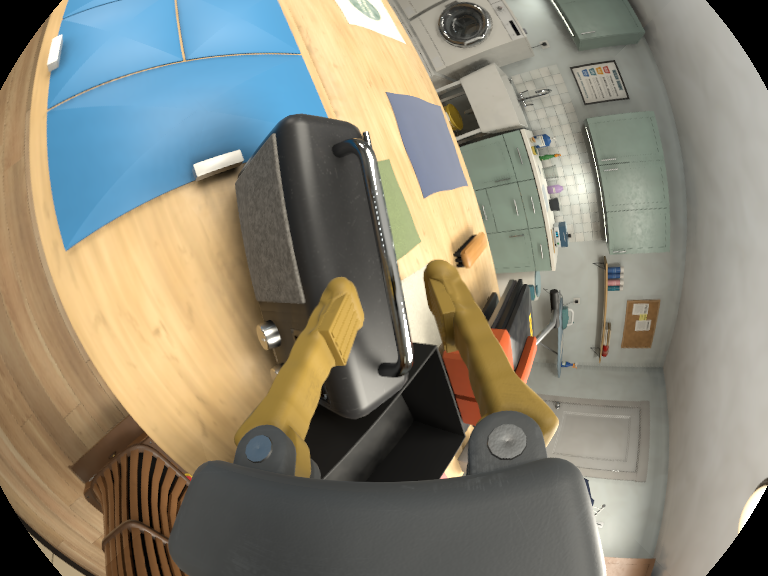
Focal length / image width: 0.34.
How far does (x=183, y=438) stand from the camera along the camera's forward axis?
7.72 inches

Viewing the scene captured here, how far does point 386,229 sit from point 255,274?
0.15m

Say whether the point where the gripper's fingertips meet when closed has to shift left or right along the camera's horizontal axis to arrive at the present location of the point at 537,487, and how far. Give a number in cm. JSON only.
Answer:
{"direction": "right", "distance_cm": 2.0}

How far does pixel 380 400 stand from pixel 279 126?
235 mm

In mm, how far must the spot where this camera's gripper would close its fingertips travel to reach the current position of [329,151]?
121

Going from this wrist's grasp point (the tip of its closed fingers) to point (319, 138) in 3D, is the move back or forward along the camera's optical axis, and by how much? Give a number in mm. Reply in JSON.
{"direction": "forward", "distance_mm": 31}

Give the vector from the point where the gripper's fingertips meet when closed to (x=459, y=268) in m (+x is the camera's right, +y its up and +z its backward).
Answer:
(0.185, 0.052, -0.498)

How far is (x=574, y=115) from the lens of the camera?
5.129ft

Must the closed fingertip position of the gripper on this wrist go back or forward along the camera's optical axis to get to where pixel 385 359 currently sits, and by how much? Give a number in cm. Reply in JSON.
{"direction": "forward", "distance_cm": 7.6}

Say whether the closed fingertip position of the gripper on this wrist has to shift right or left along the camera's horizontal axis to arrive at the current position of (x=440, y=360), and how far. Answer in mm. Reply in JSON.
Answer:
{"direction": "right", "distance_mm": 72}

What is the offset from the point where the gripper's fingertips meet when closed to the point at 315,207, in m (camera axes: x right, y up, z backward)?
(-0.051, 0.058, -0.032)

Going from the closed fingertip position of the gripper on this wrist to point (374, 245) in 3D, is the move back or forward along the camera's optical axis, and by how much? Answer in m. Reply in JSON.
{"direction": "forward", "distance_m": 0.070}

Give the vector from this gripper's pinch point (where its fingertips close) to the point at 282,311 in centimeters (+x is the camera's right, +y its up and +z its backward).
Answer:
(-9.2, -1.7, -7.8)

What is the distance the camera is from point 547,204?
1.87 meters

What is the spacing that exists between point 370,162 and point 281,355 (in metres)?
0.20

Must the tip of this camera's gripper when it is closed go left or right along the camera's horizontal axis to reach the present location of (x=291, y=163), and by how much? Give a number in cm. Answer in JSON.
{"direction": "left", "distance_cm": 6.9}

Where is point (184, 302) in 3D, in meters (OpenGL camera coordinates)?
(-0.210, -0.015, -0.218)

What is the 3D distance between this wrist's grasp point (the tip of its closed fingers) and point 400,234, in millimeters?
350

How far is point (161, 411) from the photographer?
0.18 meters

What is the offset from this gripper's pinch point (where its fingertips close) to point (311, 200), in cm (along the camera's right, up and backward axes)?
(-5.4, 6.3, -3.1)
